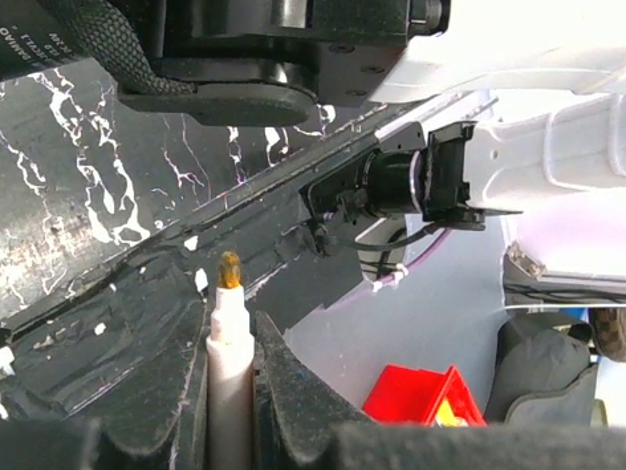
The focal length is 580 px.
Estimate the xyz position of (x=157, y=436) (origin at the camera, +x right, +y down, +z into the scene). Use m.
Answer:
(-0.019, 0.024, 0.066)

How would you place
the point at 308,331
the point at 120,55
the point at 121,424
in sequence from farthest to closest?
the point at 308,331 → the point at 120,55 → the point at 121,424

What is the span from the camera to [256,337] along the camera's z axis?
11.9 cm

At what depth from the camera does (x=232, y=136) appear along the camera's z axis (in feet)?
1.49

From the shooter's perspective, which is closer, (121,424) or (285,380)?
(121,424)

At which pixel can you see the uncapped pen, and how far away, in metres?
[228, 323], 0.114 metres

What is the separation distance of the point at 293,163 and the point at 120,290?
19.7 cm

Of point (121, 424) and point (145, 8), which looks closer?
point (121, 424)

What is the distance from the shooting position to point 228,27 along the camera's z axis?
0.14 m

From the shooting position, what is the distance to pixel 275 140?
0.49 m

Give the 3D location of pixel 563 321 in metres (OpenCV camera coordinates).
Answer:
(0.340, 0.120, 0.835)

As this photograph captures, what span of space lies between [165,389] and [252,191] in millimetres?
390

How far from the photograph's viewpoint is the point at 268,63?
5.92 inches

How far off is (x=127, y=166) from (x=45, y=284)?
98 mm

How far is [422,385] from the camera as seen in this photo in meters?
0.58

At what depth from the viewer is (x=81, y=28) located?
0.466ft

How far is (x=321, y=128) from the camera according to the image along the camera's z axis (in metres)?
0.53

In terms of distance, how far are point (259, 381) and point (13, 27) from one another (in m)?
0.13
